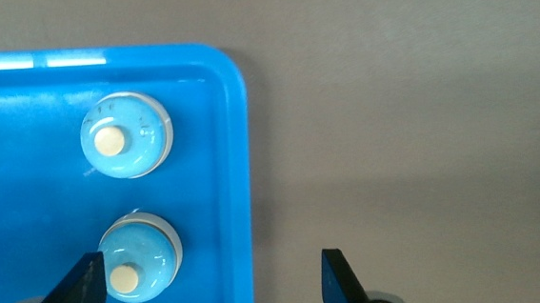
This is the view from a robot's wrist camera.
<question>fingers to the blue tray at (20, 202) how far</question>
<answer>approx. 20.9 centimetres</answer>
